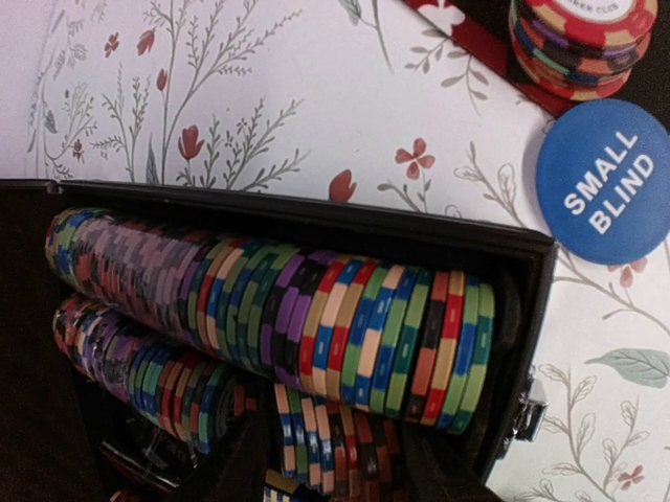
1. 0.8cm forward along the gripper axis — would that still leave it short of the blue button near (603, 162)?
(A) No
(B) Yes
B
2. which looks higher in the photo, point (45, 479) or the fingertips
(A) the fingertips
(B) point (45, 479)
A
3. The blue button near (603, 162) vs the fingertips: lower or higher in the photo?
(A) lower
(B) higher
B
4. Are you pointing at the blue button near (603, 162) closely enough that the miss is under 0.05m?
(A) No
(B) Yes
A
